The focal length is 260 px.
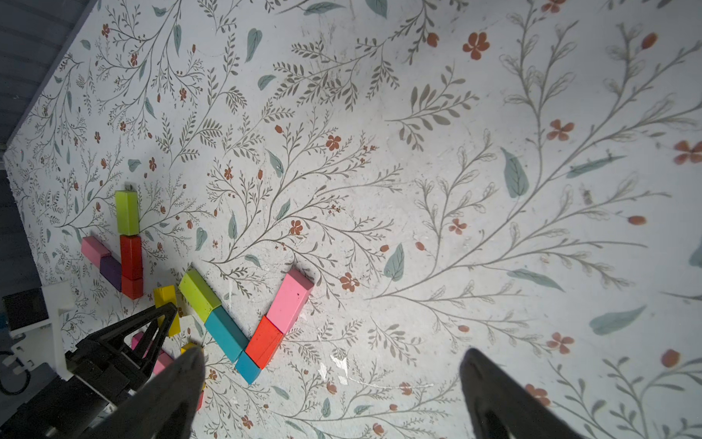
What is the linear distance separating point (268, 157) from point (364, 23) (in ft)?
0.481

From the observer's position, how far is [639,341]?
0.184 m

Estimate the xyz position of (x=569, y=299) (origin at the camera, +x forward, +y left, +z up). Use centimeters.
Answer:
(19.4, -15.3, -5.2)

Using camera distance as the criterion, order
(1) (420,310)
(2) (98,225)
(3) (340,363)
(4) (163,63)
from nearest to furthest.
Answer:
(1) (420,310) → (3) (340,363) → (4) (163,63) → (2) (98,225)

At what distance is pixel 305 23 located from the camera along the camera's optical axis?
0.236 meters

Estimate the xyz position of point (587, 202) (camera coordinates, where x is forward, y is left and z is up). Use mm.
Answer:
(183, -156, 11)

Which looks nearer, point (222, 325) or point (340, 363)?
point (340, 363)

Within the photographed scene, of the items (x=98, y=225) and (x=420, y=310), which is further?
(x=98, y=225)

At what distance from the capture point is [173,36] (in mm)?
299

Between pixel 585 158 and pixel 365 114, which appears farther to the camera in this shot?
pixel 365 114

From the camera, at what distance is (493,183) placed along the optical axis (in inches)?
7.88

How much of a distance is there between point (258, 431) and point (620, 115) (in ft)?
1.499

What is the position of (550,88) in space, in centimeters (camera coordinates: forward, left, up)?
(18.1, -13.3, 8.2)

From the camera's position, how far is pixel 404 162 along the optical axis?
0.221 meters

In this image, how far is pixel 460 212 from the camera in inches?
8.33

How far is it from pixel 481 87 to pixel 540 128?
0.159 feet

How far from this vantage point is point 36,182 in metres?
0.490

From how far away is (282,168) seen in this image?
267mm

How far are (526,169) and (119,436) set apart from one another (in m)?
0.237

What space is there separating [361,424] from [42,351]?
1.038ft

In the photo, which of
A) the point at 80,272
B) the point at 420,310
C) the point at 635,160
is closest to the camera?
the point at 635,160

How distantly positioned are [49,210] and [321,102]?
636 millimetres

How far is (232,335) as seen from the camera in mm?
311
